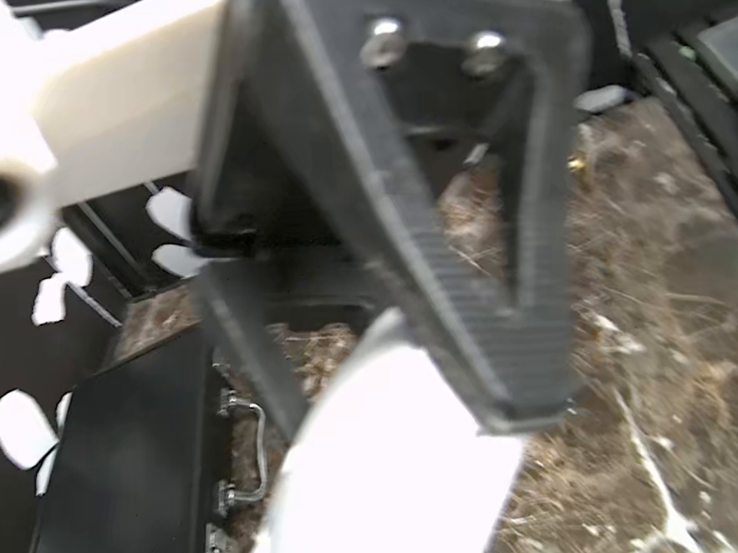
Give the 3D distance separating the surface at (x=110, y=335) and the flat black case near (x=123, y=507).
Approx. 0.402 m
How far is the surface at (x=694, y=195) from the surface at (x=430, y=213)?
Approx. 0.533 m
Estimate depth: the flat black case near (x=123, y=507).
Approx. 0.471 m
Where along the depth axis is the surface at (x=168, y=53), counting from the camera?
Approx. 0.119 m
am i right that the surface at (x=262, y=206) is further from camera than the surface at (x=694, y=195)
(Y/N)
N
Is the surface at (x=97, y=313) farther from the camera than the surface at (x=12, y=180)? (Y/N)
Y
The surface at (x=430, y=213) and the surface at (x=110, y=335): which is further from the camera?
The surface at (x=110, y=335)
